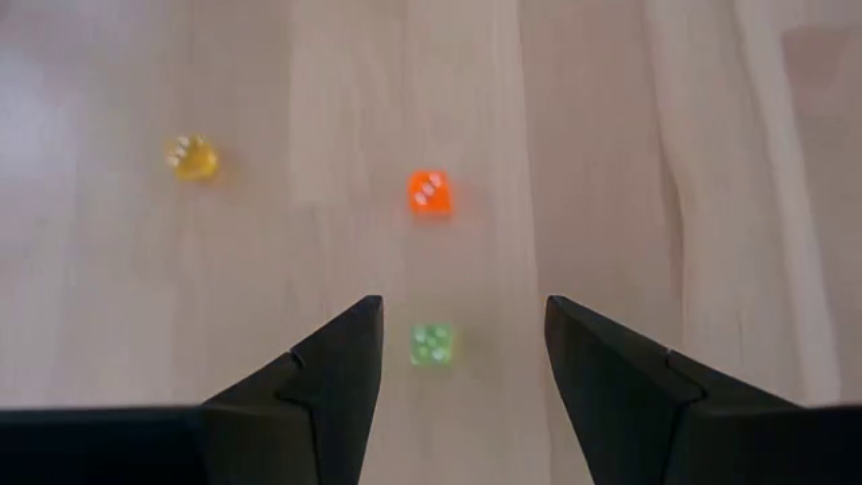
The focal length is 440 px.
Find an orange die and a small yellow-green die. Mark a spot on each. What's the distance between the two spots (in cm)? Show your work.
Orange die: at (428, 183), depth ≈ 15.7 cm
Small yellow-green die: at (428, 336), depth ≈ 15.7 cm
Offset in the image plane ≈ 5.5 cm
Depth offset = 15.7 - 15.7 = 0.0 cm
Straight-line distance = √(offset in the image plane² + depth offset²) = √(5.5² + 0.0²) = 5.5 cm
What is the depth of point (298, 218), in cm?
17.1
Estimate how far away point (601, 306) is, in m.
0.15
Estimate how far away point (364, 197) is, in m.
0.17
